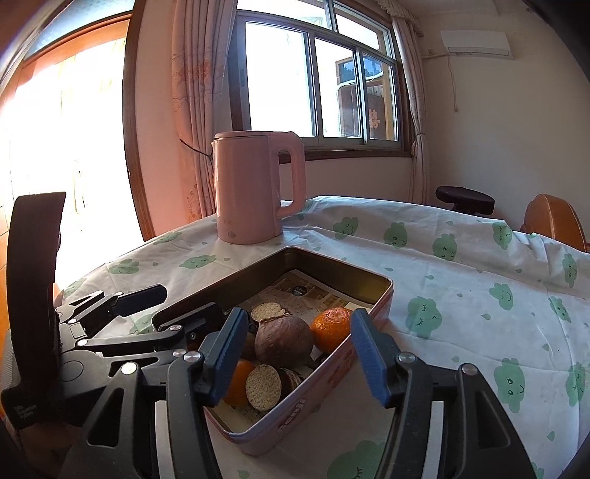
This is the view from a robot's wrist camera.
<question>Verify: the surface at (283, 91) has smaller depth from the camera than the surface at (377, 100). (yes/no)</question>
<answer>Yes</answer>
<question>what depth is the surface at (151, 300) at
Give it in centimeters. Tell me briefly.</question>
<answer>17.0cm or so.</answer>
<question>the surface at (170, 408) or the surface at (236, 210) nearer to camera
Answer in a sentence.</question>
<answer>The surface at (170, 408) is closest.</answer>
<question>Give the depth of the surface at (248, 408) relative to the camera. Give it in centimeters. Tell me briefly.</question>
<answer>14.4cm or so.</answer>
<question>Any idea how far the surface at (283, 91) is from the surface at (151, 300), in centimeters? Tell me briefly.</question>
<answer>Somewhere around 145.1cm.</answer>
